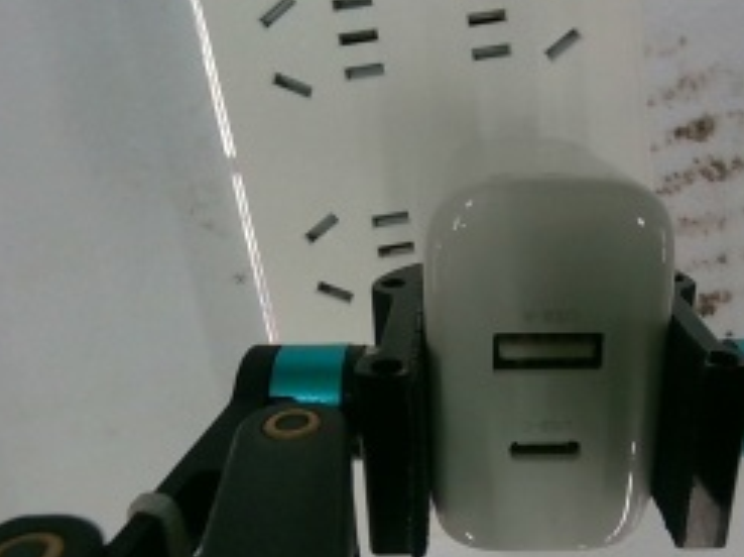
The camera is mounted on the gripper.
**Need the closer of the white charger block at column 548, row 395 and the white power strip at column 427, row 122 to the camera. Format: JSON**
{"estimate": "white charger block"}

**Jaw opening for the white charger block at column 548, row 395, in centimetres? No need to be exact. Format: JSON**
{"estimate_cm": 3}

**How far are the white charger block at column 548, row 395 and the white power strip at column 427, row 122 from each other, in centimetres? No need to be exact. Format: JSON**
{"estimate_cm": 7}

